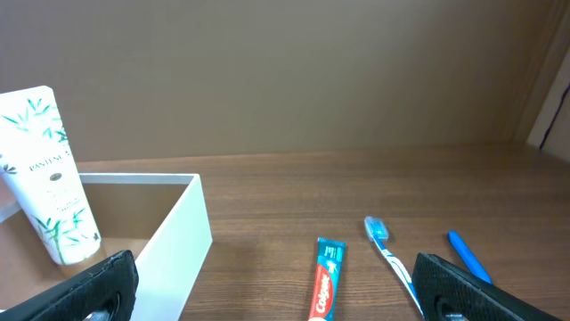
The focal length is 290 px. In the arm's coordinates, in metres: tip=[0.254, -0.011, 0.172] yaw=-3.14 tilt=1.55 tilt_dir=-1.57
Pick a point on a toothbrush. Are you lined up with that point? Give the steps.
Toothbrush: at (377, 231)
Spot straight below the gripper: below the image
Error right in the image ≈ 0.114 m
Error up in the image ≈ 0.227 m
Image right, in the arm's axes = (cos(yaw), sin(yaw)) = (cos(-3.14), sin(-3.14)) = (-1.000, -0.002)
Image up, in the arm's axes = (-sin(yaw), cos(yaw)) = (0.002, -1.000)
Move = error right · image right + error up · image up = 0.114 · (-1.000, -0.002) + 0.227 · (0.002, -1.000) = (-0.114, -0.227) m
New position = tip + move = (0.254, -0.011) + (-0.114, -0.227) = (0.140, -0.238) m
Distance to move = √((-0.114)² + (-0.227)²) = 0.254 m
Lined up (within 0.02 m)? 0.254 ≥ 0.02, so no
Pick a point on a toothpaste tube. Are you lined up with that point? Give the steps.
Toothpaste tube: at (331, 248)
Spot straight below the gripper: below the image
Error right in the image ≈ 0.051 m
Error up in the image ≈ 0.198 m
Image right, in the arm's axes = (cos(yaw), sin(yaw)) = (cos(-3.14), sin(-3.14)) = (-1.000, -0.002)
Image up, in the arm's axes = (-sin(yaw), cos(yaw)) = (0.002, -1.000)
Move = error right · image right + error up · image up = 0.051 · (-1.000, -0.002) + 0.198 · (0.002, -1.000) = (-0.051, -0.198) m
New position = tip + move = (0.254, -0.011) + (-0.051, -0.198) = (0.203, -0.209) m
Distance to move = √((-0.051)² + (-0.198)²) = 0.204 m
Lined up (within 0.02 m)? 0.204 ≥ 0.02, so no
